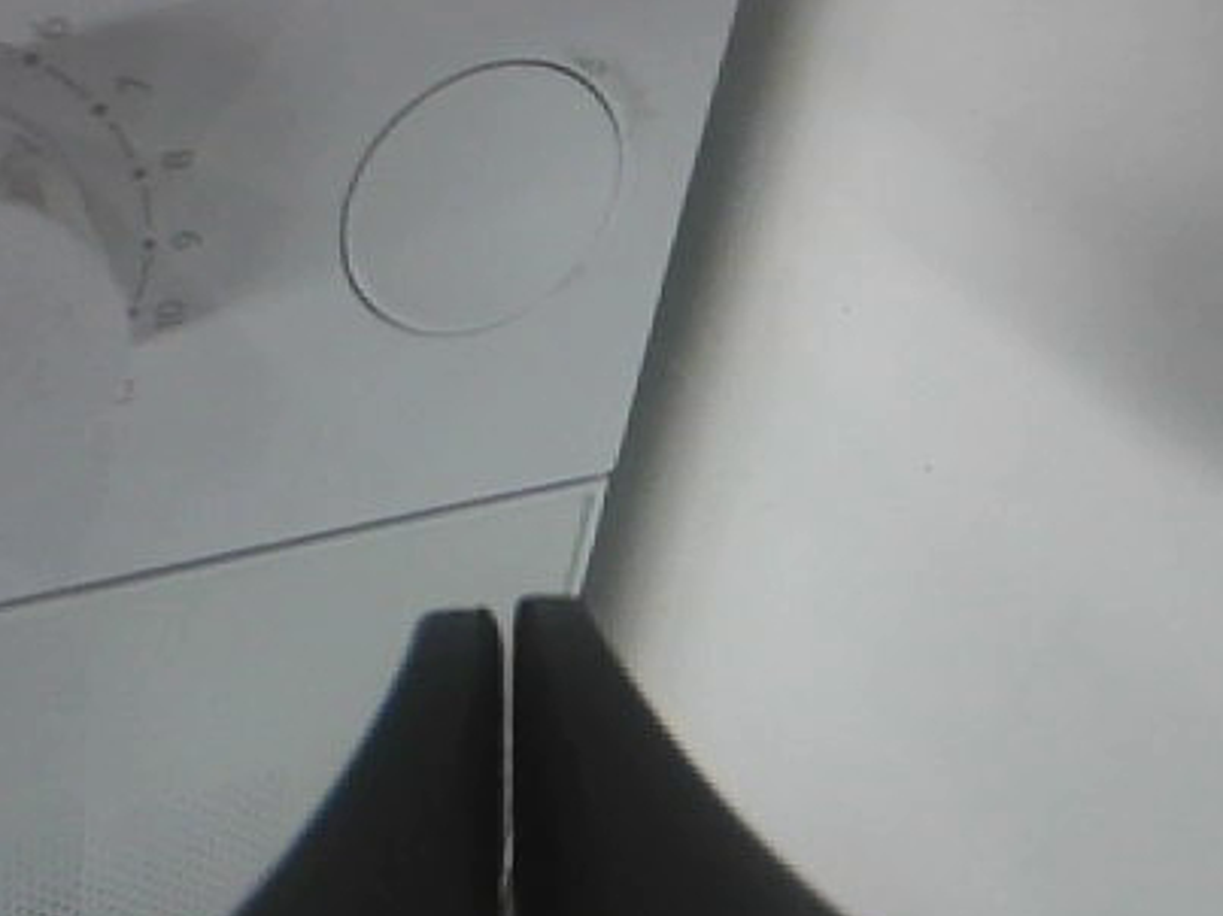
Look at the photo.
Would a ruler show the round button as wider than 3 in?
Answer: no
the depth at the round button in inches? Leave out the unit.
Answer: 6.6
